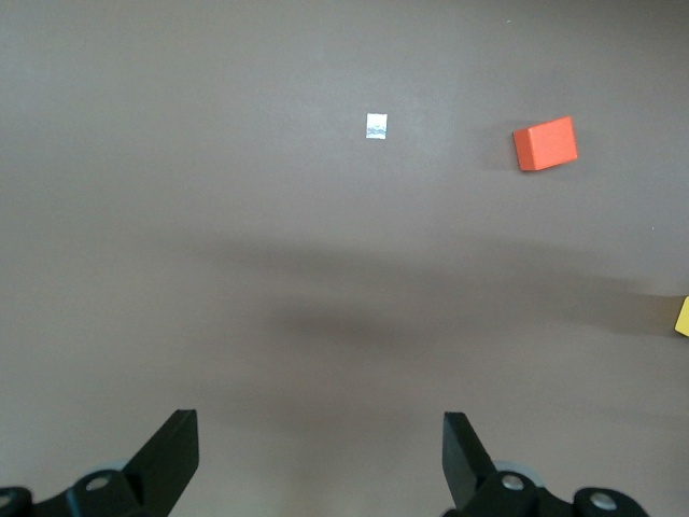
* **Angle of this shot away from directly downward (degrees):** 12
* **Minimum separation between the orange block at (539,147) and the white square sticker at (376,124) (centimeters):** 14.8
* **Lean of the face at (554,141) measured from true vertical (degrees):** 88
